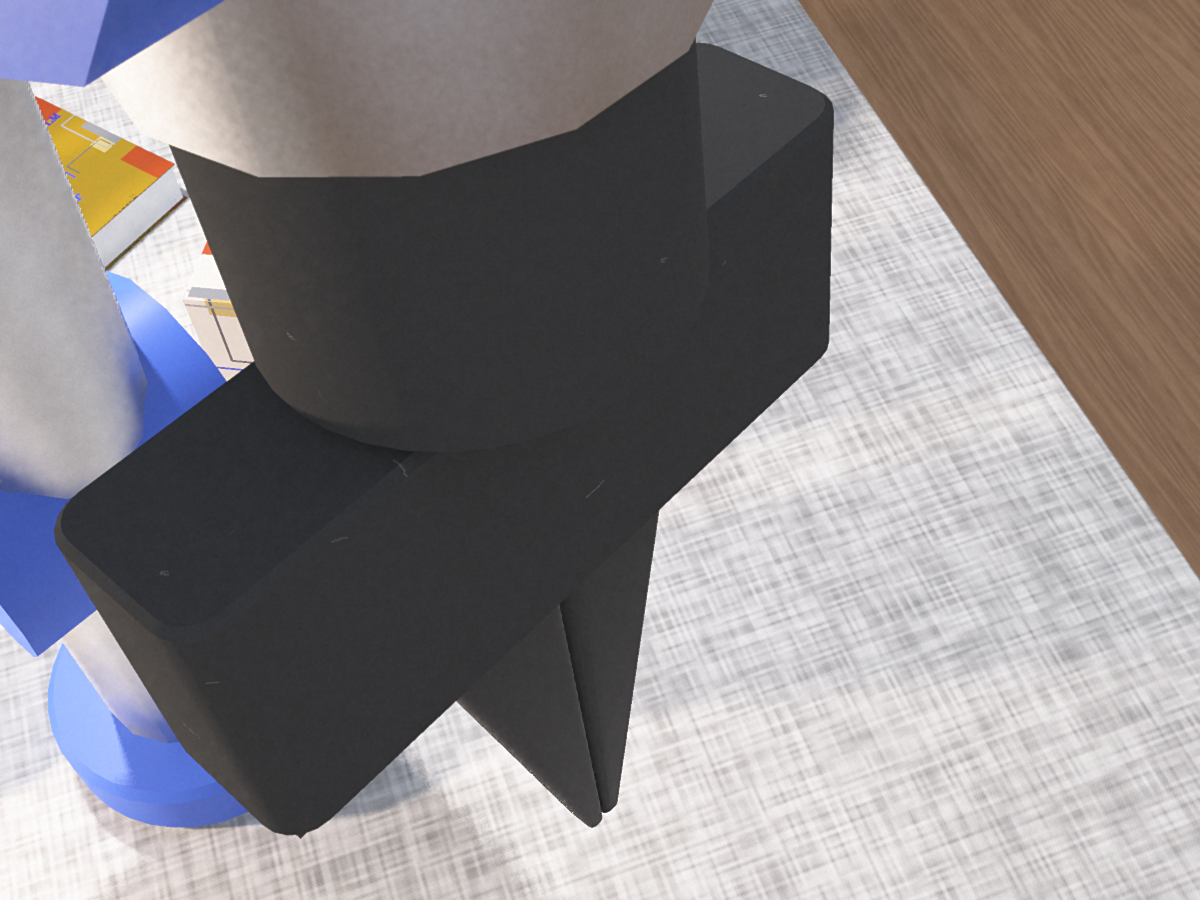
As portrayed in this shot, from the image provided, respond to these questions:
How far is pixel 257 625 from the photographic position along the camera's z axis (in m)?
0.190

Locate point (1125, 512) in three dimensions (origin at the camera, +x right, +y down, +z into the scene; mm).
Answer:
(267, 32, 763)

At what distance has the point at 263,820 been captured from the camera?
0.224 m

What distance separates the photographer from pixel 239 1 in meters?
0.141

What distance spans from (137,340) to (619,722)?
11.57 inches

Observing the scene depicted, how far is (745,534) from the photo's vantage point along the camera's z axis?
2.515 feet

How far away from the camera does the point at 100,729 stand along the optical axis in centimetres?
68.0

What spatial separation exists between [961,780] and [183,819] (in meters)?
0.352

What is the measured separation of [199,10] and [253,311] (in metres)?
0.067

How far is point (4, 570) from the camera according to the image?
509mm

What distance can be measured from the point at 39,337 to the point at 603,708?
0.242 metres

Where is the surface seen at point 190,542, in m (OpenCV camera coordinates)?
(-0.053, 0.012, 0.194)

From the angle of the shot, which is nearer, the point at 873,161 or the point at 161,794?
the point at 161,794

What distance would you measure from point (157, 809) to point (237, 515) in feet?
1.698

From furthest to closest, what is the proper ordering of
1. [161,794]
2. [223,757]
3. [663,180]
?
[161,794] → [223,757] → [663,180]

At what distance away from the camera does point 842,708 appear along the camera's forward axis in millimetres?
707

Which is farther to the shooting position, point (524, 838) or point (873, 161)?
point (873, 161)

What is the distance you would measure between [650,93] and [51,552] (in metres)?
0.404

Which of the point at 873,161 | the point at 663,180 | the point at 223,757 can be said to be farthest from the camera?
the point at 873,161

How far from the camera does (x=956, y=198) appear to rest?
2.126m

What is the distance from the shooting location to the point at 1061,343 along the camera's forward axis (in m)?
1.963

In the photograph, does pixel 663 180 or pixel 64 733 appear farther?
pixel 64 733

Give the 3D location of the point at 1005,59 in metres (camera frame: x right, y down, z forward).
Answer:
(0.618, -0.595, 2.294)
